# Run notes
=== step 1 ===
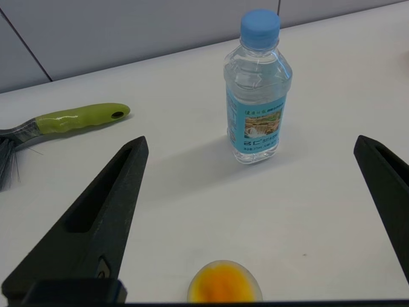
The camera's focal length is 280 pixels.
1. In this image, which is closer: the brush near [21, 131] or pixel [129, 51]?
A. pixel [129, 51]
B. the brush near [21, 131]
B
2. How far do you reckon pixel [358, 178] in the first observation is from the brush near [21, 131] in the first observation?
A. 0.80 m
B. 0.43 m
B
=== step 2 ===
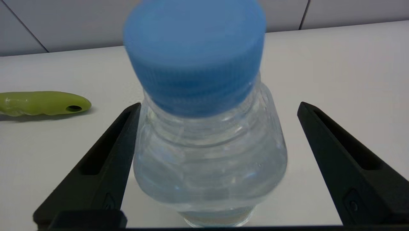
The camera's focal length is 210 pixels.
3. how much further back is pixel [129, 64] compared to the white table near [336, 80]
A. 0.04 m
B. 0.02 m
A
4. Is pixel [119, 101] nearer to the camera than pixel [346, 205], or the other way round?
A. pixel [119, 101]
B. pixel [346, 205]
B
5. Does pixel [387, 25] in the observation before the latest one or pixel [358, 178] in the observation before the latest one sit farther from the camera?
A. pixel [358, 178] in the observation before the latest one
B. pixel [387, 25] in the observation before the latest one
B
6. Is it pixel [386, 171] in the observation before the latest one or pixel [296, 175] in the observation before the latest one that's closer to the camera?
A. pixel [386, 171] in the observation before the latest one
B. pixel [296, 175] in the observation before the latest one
A
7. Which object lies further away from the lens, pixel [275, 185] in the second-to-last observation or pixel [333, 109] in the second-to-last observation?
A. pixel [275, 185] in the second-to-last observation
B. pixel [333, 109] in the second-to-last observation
B
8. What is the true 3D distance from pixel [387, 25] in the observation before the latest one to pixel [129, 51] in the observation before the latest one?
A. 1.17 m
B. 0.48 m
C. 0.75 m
B
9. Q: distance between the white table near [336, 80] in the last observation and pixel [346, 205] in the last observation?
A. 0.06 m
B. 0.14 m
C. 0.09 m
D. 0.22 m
D
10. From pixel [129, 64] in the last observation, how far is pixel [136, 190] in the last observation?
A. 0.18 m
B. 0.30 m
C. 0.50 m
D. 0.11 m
A
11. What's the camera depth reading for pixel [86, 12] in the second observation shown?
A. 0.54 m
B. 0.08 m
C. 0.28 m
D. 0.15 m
C
